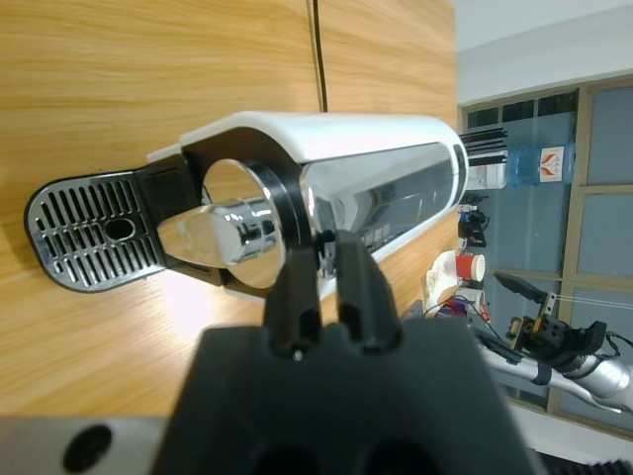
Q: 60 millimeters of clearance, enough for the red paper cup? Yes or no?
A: no
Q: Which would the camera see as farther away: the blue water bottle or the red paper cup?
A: blue water bottle
